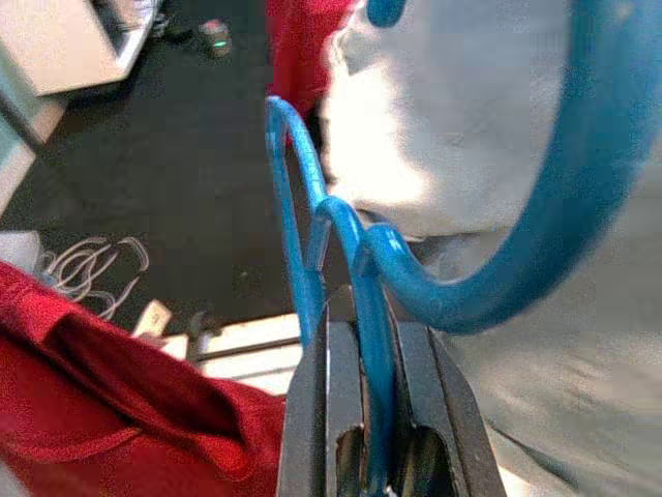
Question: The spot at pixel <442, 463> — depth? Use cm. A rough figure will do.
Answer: About 6cm from the camera.

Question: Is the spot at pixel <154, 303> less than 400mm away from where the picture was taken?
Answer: no

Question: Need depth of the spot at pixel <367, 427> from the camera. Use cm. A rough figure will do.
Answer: Close to 7cm.

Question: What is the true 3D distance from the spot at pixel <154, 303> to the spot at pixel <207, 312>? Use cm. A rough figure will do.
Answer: Straight line: 14cm.

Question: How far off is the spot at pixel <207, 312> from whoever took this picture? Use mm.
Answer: Depth: 987mm.

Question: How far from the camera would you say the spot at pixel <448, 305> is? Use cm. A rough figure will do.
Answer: Roughly 6cm.

